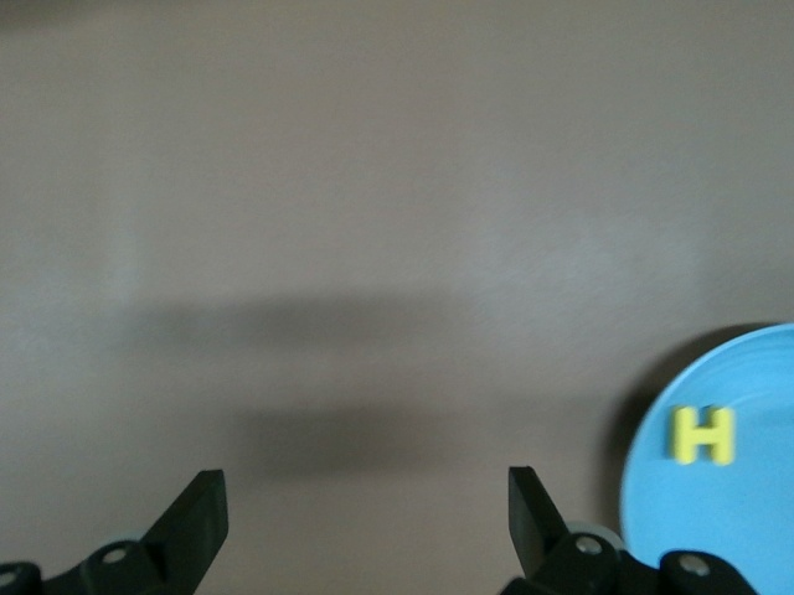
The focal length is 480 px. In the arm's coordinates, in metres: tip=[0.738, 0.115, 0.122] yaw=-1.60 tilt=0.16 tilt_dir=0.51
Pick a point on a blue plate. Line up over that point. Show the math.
Blue plate: pixel (746, 495)
Spot straight below the gripper: (397, 404)
Error right in the image ≈ 0.196 m
Error up in the image ≈ -0.050 m
Image right, in the arm's axes = (cos(yaw), sin(yaw)) = (cos(-1.60), sin(-1.60)) = (-0.029, -1.000)
Image up, in the arm's axes = (-sin(yaw), cos(yaw)) = (1.000, -0.029)
Move = error right · image right + error up · image up = 0.196 · (-0.029, -1.000) + (-0.050) · (1.000, -0.029) = (-0.056, -0.195) m
Target = tip + move = (0.738, 0.115) + (-0.056, -0.195) = (0.682, -0.080) m
Distance to move = √((-0.056)² + (-0.195)²) = 0.203 m
Lined up to begin with (within 0.02 m)? 0.203 ≥ 0.02, so no
